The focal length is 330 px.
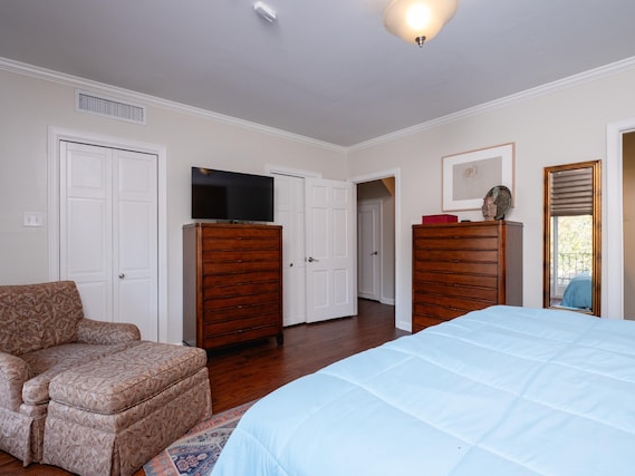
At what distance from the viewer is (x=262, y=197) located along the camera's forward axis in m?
3.89

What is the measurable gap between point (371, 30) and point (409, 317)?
10.5ft

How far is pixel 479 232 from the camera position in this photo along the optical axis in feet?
9.52

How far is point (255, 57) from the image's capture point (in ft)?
8.35

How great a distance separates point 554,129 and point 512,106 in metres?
0.47

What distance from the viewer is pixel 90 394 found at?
5.30 feet

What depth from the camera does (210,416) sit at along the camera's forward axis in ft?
7.06

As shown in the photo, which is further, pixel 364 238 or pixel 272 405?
pixel 364 238

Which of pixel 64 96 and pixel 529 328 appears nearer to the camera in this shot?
pixel 529 328

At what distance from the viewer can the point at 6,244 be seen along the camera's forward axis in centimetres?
264

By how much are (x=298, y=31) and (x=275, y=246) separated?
2.11m

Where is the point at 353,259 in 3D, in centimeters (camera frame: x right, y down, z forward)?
(55, 32, 497)

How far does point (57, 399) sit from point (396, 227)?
3.65 meters

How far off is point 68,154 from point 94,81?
692mm

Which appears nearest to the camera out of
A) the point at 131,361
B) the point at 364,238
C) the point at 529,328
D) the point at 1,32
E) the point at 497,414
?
the point at 497,414

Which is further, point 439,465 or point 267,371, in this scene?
point 267,371

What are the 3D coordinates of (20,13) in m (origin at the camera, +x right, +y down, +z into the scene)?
(-1.85, -1.40, 2.09)

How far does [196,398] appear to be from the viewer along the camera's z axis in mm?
2062

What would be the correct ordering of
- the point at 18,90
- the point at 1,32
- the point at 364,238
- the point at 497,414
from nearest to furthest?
1. the point at 497,414
2. the point at 1,32
3. the point at 18,90
4. the point at 364,238

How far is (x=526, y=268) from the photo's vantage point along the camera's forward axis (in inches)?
122

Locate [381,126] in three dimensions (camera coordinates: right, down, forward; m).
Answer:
(0.80, -1.39, 4.06)

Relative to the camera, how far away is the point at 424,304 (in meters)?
3.34

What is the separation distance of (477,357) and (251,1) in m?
2.22
